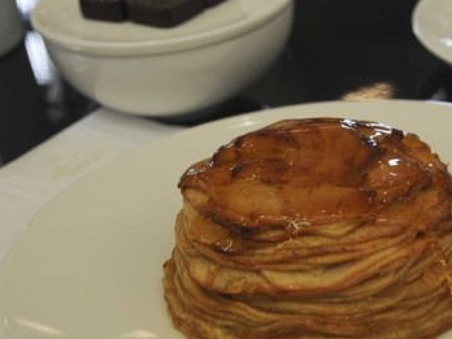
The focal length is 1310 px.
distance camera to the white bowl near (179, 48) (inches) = 22.1
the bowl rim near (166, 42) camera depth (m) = 0.558
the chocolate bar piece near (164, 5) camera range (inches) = 23.0
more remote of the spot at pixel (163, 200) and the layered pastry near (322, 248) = spot at pixel (163, 200)
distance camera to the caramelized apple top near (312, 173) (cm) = 43.5
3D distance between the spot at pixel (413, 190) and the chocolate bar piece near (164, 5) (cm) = 19.6
